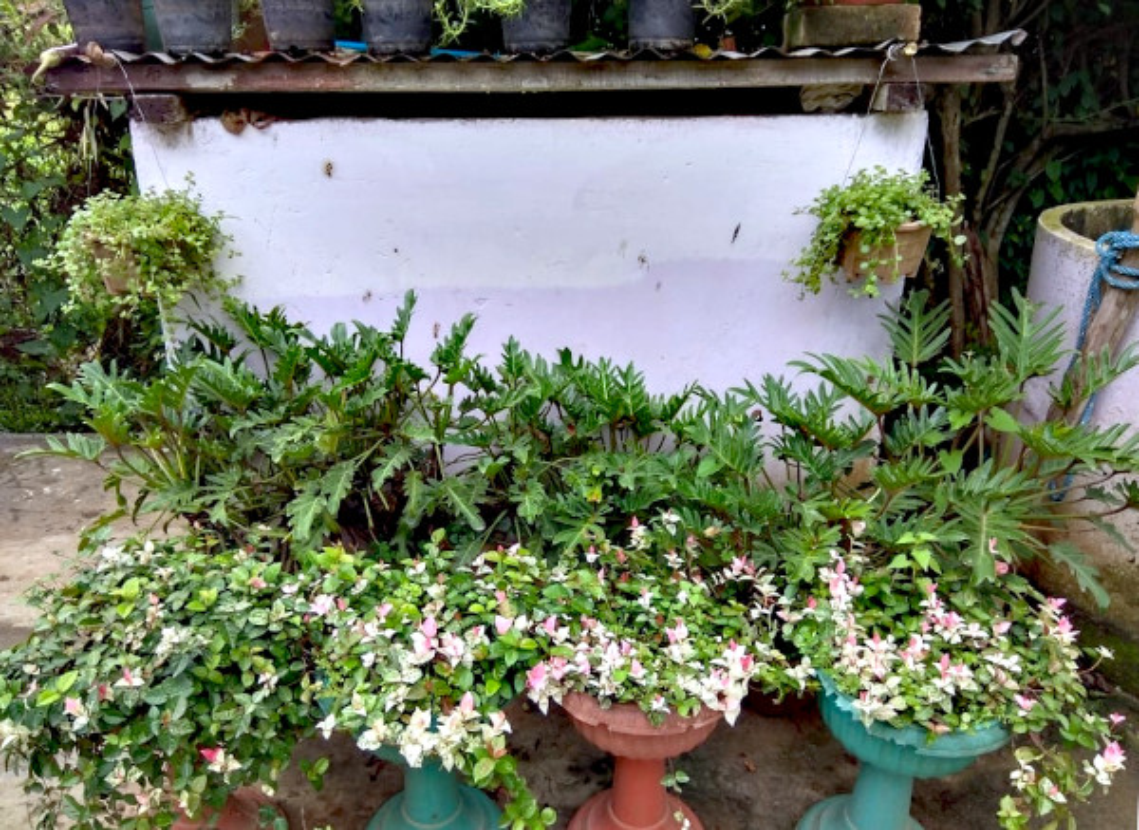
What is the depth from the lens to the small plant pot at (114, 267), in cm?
281.5
